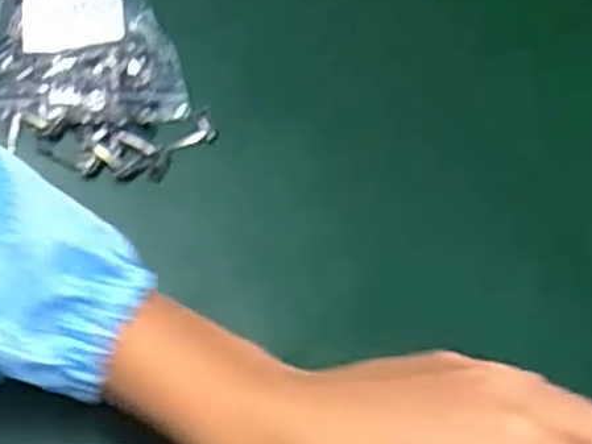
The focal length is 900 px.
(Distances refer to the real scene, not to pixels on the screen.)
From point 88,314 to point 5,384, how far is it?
0.06 m

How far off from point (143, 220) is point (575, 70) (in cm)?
22.9

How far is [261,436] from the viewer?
306 mm

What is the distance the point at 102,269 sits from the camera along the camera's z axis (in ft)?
1.03

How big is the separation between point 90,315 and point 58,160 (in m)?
0.13

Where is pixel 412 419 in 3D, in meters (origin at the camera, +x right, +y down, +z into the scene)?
(0.034, 0.062, 0.307)

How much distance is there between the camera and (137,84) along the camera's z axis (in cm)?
43.4

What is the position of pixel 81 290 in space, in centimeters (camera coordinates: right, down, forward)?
(-7.3, 2.4, 30.3)

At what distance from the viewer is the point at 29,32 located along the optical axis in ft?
1.41

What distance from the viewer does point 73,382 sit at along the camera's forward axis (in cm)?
30.9

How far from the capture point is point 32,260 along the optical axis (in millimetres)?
294

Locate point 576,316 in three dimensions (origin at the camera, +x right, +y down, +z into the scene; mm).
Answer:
(123, 42, 456)

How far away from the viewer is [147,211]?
41.8 cm

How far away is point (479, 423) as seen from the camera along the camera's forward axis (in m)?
0.30

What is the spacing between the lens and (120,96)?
16.84 inches
